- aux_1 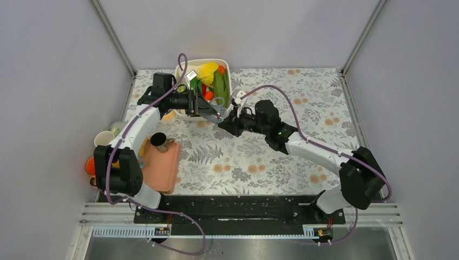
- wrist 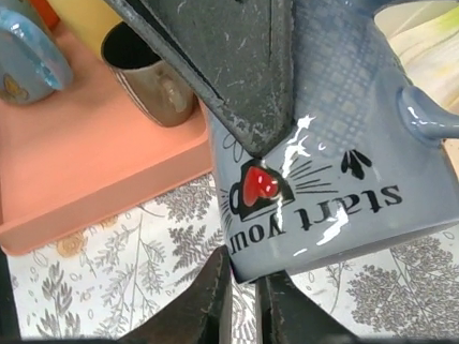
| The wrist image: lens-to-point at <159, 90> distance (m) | 0.382 |
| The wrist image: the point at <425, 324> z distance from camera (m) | 0.322 |
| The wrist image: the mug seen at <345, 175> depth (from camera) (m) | 0.107 |
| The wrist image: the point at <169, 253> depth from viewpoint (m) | 0.396 |
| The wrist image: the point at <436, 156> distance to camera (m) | 0.112 |
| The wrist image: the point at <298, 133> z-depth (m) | 0.112 |
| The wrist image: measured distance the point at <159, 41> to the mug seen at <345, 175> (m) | 0.056 |
